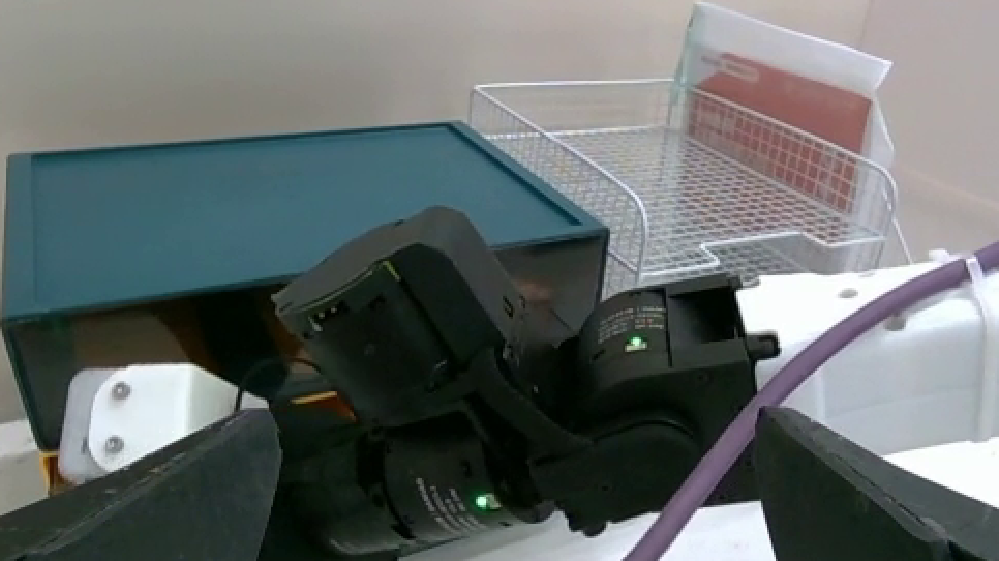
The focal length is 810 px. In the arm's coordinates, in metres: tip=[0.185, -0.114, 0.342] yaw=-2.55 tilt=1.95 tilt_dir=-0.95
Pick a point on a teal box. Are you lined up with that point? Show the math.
Teal box: at (147, 253)
Spot straight below the gripper: below the picture
Error right in the picture ≈ -0.195 m
Error up in the picture ≈ 0.269 m
Picture right, in the arm's axes = (cos(yaw), sin(yaw)) = (cos(-2.55), sin(-2.55)) = (-0.830, -0.558)
Picture up, in the arm's axes = (-sin(yaw), cos(yaw)) = (0.558, -0.830)
Move = error right × picture right + error up × picture up = -0.195 × (-0.830, -0.558) + 0.269 × (0.558, -0.830) = (0.312, -0.114) m
Target = tip + move = (0.185, -0.114) + (0.312, -0.114) = (0.497, -0.228) m
Length of the move = √(0.312² + (-0.114)²) = 0.332 m
Lined up (within 0.02 m)? 0.332 ≥ 0.02, so no
